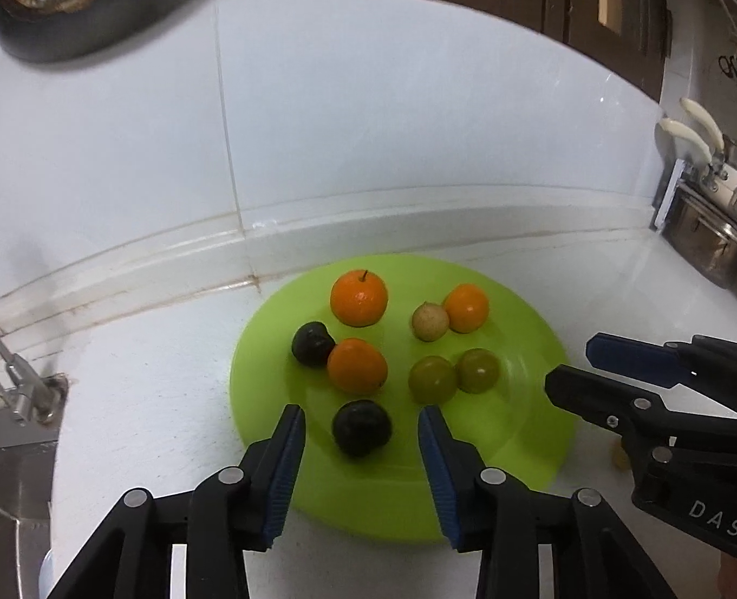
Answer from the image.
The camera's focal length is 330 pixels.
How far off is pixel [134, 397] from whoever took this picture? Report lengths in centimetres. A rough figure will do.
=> Approximately 18 cm.
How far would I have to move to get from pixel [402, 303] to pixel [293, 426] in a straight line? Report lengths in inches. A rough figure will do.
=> My estimate is 7 in.
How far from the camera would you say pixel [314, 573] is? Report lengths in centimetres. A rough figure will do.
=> It's 12 cm away.
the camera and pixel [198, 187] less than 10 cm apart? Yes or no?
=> no
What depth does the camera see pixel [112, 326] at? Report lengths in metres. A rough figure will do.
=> Approximately 0.24 m.
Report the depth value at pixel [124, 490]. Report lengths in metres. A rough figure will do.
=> About 0.13 m from the camera.
